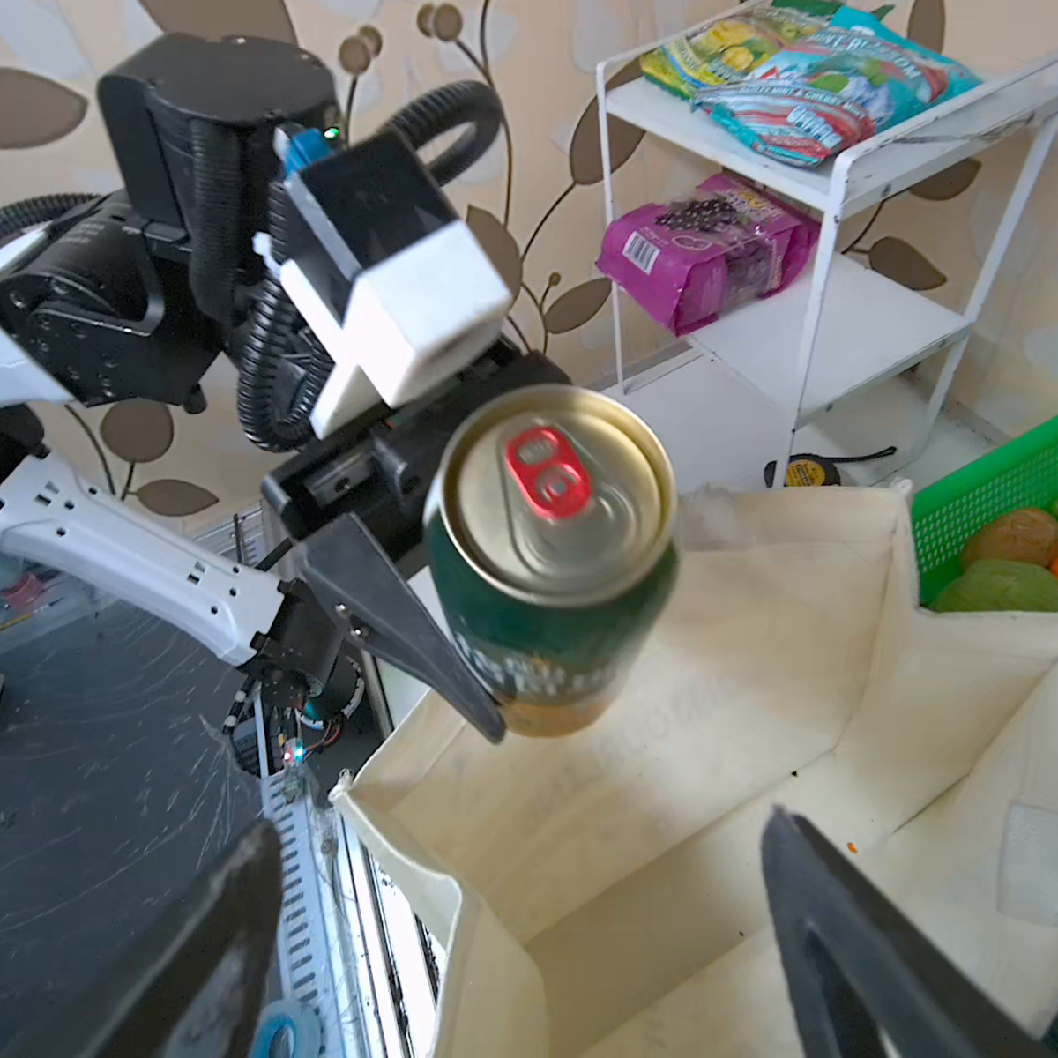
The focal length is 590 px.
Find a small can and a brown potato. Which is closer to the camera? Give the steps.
Small can: pixel (552, 509), depth ≈ 13.3 cm
Brown potato: pixel (1023, 538), depth ≈ 50.8 cm
Compare the depths: 13.3 < 50.8
Answer: small can
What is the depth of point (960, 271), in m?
0.657
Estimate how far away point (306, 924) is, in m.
0.481
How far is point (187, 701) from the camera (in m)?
0.629
